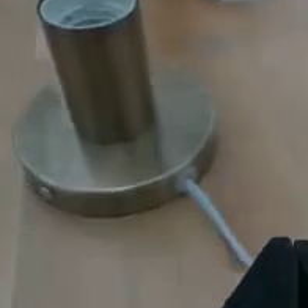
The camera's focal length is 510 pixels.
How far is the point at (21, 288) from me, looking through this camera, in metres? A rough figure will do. 0.22 m, roughly.
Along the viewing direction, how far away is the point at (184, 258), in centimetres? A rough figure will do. 22 cm or so.
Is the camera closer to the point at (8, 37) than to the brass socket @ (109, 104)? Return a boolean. false
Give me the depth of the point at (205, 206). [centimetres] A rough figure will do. Maybe 24 cm.
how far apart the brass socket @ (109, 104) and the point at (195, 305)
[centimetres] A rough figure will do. They're about 9 cm apart.
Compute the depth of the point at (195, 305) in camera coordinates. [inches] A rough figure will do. 8 in.
